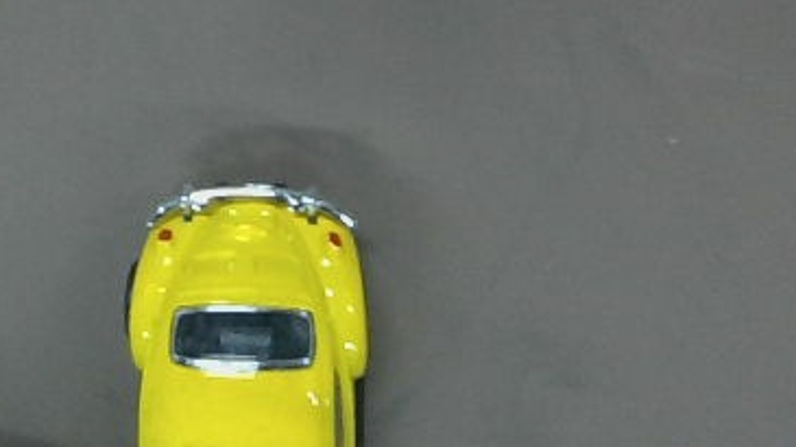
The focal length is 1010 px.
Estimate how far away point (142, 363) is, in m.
0.197
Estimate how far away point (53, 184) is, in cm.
21.6
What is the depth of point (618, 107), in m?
0.205
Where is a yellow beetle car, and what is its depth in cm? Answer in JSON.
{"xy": [245, 291], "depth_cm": 18.8}
